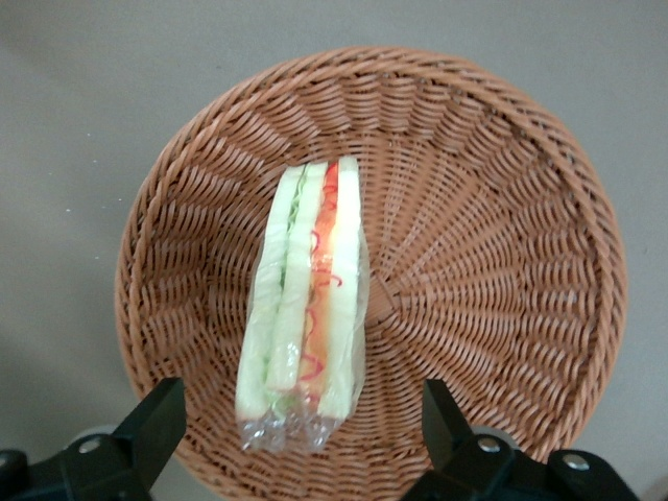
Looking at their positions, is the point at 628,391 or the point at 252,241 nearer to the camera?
the point at 252,241

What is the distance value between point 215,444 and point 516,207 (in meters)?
0.244

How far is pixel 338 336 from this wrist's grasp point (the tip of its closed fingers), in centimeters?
2.5

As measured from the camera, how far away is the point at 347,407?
163mm

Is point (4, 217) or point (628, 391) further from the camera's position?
point (628, 391)

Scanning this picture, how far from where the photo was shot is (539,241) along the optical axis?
257 millimetres

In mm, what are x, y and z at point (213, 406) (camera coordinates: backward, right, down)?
(-265, -81, 99)

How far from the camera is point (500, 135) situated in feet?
0.752

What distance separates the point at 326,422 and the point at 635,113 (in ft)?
0.931

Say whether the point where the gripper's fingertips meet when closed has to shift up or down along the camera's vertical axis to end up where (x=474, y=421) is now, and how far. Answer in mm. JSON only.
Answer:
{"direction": "down", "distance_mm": 61}

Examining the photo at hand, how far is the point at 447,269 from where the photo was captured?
26.5 cm

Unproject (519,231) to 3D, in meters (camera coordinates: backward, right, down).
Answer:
(-0.267, 0.121, -0.016)

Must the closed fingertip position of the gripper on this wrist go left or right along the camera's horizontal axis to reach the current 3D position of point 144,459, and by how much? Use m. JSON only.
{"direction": "left", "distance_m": 0.044}

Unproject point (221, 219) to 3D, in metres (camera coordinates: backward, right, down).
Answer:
(-0.264, -0.075, -0.024)

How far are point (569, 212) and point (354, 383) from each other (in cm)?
15.9

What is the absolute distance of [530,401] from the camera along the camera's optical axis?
26.0 cm

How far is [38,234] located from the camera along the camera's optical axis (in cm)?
27.4

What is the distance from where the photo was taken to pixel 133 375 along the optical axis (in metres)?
0.235

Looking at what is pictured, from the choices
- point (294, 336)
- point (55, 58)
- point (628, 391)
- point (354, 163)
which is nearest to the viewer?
point (294, 336)

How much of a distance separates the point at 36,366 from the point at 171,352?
121 millimetres

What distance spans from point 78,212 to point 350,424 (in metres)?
0.236

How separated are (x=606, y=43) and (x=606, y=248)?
0.144 m

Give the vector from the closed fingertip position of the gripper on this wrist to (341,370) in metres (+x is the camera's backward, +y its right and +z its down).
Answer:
(-0.005, 0.014, -0.005)

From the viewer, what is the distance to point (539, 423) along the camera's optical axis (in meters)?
0.251

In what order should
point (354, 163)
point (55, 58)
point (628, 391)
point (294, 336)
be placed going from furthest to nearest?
point (628, 391) > point (55, 58) > point (354, 163) > point (294, 336)

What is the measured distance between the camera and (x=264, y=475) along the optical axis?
25.9cm

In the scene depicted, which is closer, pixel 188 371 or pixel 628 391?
pixel 188 371
